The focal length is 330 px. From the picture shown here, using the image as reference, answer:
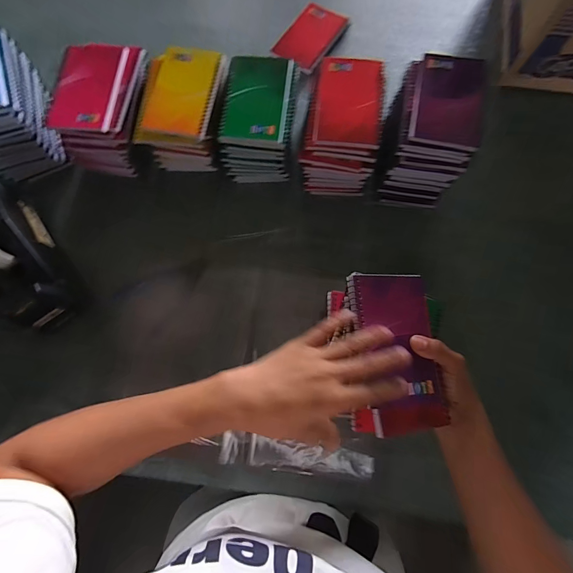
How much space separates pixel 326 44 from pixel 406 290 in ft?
1.566

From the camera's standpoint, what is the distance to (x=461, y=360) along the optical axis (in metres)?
0.326

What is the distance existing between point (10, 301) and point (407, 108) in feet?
1.842

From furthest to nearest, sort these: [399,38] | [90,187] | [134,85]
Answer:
[399,38] → [90,187] → [134,85]

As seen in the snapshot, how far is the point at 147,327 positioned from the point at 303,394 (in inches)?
10.87

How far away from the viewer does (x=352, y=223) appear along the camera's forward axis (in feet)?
1.617

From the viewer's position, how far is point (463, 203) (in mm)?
522

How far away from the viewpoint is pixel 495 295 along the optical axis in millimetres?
463

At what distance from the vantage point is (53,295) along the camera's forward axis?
402mm

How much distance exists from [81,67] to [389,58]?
47.2 cm

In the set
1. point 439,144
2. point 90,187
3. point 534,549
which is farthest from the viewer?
point 90,187

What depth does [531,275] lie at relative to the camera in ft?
1.423

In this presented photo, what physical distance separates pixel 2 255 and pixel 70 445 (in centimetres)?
27.3

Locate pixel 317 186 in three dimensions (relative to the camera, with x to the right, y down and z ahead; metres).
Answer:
(0.046, -0.148, 0.482)

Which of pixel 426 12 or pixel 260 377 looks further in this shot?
pixel 426 12

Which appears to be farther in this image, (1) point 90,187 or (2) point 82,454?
(1) point 90,187

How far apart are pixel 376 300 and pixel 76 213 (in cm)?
45.6

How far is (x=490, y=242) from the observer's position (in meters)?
0.486

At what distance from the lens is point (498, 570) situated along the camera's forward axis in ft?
0.971

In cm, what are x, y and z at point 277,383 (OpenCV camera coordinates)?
(-0.7, 7.7, 26.2)

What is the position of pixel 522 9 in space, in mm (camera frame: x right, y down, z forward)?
(365, -429, 507)

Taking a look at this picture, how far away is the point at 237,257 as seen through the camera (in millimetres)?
477

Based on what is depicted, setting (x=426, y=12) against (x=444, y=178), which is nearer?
(x=444, y=178)
